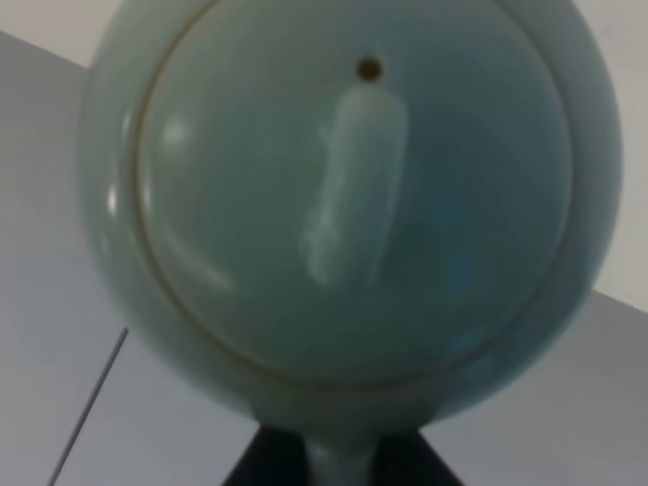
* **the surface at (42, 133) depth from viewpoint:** 0.483 m
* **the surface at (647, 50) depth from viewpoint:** 0.222 m
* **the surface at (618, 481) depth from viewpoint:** 0.432 m
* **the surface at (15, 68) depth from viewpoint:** 0.464 m
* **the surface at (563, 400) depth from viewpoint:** 0.439 m
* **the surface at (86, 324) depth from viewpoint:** 0.473 m
